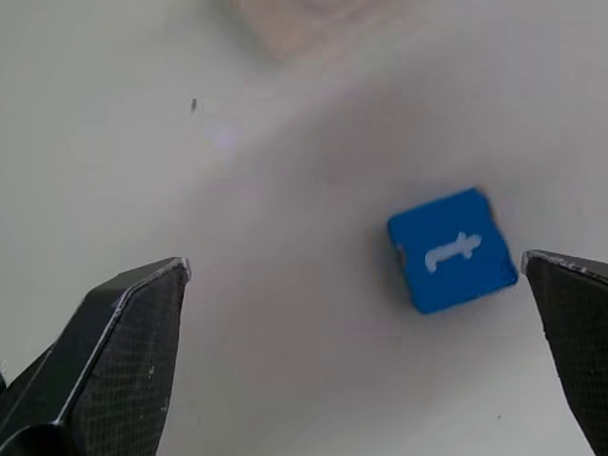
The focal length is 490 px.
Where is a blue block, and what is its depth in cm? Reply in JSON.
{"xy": [450, 244], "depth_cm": 13.3}
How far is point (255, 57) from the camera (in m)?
0.151
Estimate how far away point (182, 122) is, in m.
0.152
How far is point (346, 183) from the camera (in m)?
0.147
